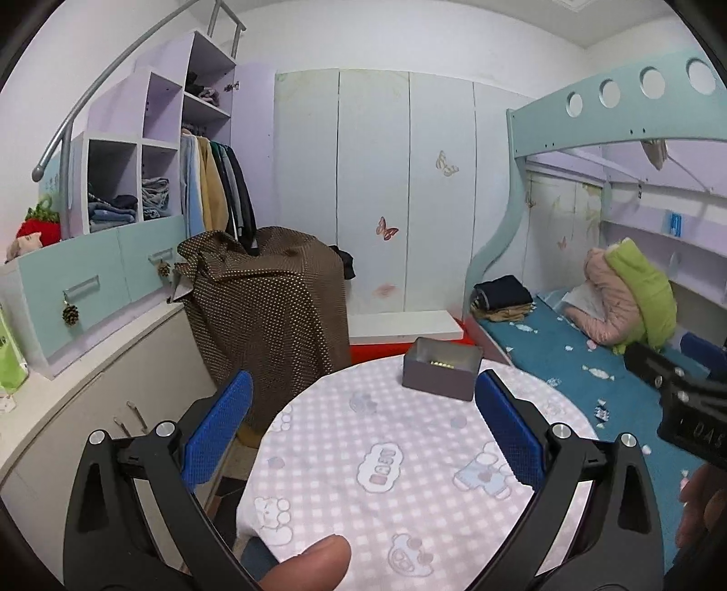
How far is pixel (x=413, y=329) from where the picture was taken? 144 cm
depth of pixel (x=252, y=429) 103 cm
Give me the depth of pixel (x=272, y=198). 140 cm
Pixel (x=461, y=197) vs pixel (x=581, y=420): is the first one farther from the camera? yes
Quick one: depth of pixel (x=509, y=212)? 147 cm
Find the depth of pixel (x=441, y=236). 154 cm
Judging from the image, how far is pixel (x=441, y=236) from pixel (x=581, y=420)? 131 cm
